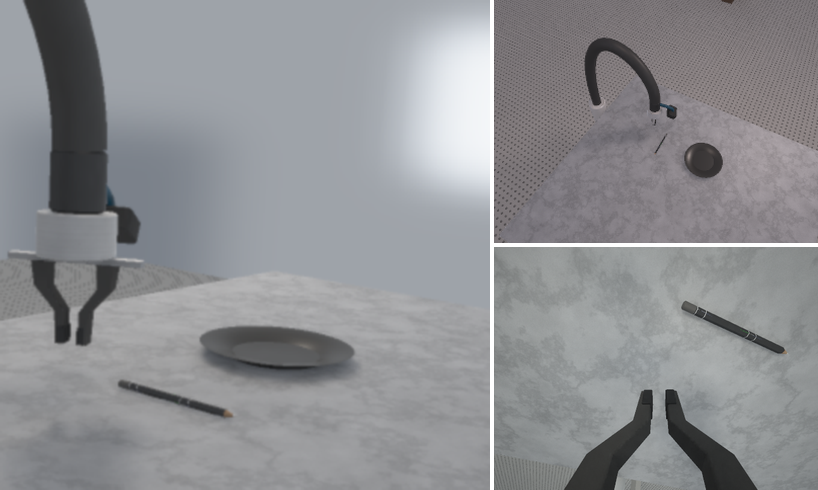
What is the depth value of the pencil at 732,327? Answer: The camera sees the pencil at 732,327 at a depth of 13.2 cm.
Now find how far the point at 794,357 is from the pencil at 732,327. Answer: The pencil at 732,327 and the point at 794,357 are 9.6 cm apart.
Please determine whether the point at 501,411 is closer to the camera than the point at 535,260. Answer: no
